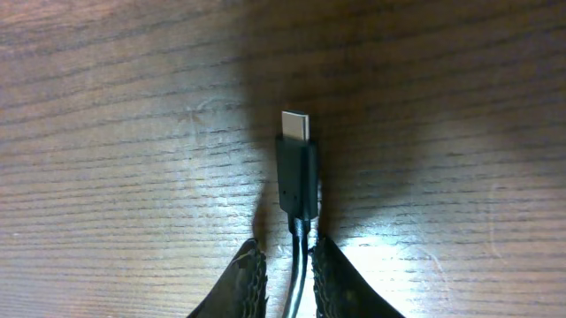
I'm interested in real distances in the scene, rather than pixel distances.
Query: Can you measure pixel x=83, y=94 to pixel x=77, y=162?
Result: ~0.027 meters
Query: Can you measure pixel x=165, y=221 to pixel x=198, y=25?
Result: ~0.068 meters
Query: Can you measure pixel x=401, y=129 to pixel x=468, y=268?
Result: ~0.053 meters
